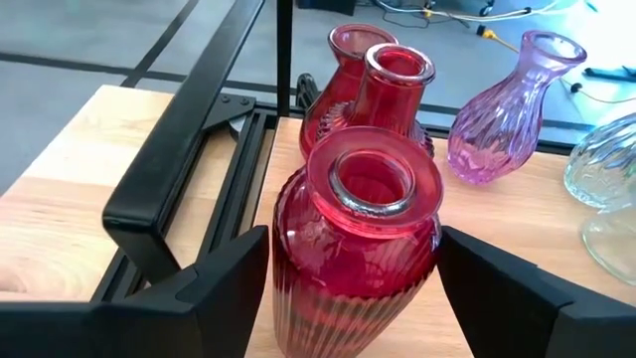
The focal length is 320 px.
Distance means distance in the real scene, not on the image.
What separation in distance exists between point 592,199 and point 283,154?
25.2cm

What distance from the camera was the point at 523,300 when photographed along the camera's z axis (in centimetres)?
6.6

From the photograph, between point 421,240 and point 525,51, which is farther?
point 525,51

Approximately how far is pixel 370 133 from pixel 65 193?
11.52 inches

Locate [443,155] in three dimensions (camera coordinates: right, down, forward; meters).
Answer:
(0.108, -0.023, 0.283)

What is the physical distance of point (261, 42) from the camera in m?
2.043

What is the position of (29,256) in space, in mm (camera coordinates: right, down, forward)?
(-213, 54, 233)

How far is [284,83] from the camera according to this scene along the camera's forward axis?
0.265 meters

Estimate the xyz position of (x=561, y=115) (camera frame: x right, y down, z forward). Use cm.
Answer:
(139.9, -38.5, 185.0)

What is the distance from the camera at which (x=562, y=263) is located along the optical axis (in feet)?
0.750

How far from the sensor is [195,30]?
2.080m

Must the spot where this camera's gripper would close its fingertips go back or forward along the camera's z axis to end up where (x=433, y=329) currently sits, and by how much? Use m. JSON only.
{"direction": "forward", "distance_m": 0.083}

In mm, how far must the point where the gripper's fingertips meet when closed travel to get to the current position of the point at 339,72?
123

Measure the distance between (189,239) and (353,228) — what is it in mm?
208

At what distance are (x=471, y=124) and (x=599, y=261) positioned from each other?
136 millimetres

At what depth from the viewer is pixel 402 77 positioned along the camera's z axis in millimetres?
123

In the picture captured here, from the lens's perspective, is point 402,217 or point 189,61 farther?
point 189,61

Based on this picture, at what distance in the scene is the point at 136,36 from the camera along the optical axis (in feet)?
6.469

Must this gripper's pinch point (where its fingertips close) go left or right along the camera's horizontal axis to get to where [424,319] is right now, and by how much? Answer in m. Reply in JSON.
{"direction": "right", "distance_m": 0.053}

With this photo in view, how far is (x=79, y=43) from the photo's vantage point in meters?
1.871

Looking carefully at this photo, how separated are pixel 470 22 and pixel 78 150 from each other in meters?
2.879

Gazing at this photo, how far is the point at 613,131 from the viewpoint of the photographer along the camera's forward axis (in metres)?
0.238

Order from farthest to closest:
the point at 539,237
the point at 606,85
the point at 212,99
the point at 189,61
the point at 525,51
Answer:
the point at 606,85, the point at 189,61, the point at 539,237, the point at 525,51, the point at 212,99

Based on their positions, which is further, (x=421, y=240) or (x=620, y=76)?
(x=620, y=76)

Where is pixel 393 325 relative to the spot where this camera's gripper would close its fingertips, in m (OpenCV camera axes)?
(0.033, 0.067, 0.082)

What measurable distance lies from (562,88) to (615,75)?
0.481 metres

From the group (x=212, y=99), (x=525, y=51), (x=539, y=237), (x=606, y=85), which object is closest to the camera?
(x=212, y=99)
